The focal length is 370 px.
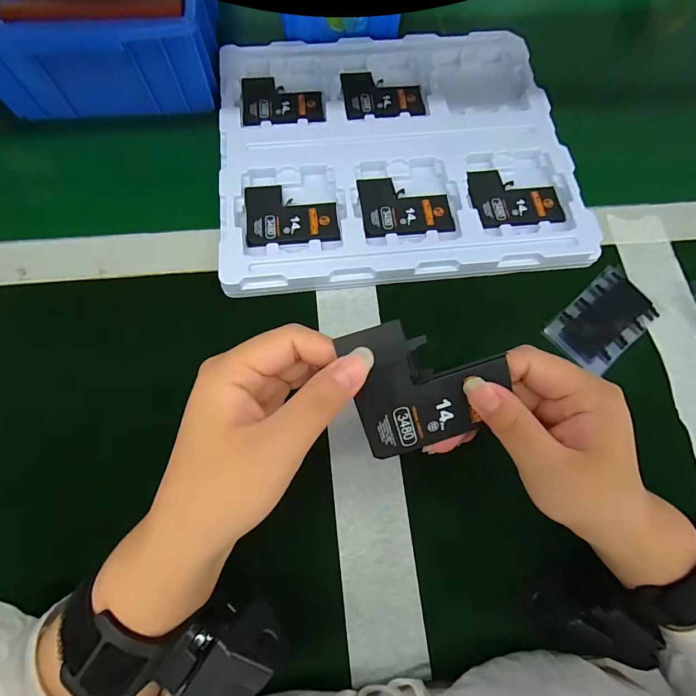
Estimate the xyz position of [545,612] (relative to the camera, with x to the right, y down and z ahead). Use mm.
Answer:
(121, 161, 228)

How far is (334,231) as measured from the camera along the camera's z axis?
12.68 inches

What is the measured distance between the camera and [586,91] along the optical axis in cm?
112.4

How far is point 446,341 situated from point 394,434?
14.2 centimetres

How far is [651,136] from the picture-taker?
1.137 metres

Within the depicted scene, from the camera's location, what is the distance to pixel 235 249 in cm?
30.7

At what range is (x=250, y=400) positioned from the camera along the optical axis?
16.7 centimetres

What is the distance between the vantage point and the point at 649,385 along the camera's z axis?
30.8 cm

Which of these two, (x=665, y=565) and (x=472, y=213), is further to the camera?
(x=472, y=213)

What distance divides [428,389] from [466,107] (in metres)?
0.336

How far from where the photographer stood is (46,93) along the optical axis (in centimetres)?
35.9

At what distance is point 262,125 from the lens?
1.201ft

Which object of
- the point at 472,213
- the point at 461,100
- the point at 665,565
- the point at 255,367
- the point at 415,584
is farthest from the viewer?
the point at 461,100

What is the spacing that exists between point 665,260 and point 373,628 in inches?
15.44

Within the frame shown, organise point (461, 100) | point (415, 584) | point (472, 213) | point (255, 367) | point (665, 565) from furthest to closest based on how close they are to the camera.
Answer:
point (461, 100) → point (472, 213) → point (415, 584) → point (665, 565) → point (255, 367)

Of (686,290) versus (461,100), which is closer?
(686,290)

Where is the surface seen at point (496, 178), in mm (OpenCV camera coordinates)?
(139, -158, 350)

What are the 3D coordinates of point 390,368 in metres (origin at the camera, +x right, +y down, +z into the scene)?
(0.020, 0.010, 0.179)

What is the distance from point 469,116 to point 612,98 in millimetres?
1136

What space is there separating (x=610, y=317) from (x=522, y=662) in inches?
10.40

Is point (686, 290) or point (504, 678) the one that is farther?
point (686, 290)

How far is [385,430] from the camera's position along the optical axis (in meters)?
0.191

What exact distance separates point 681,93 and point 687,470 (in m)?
1.251
